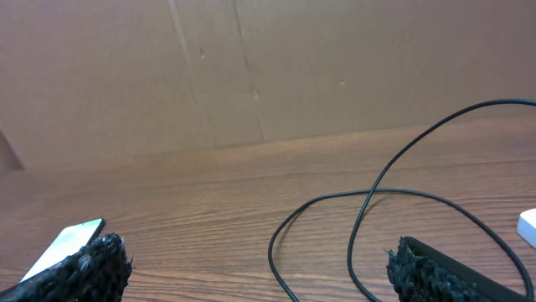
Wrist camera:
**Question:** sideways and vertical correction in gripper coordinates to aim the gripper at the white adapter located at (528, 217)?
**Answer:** Right 27.1cm, down 10.9cm

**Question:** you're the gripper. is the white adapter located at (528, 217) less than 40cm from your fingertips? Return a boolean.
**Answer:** True

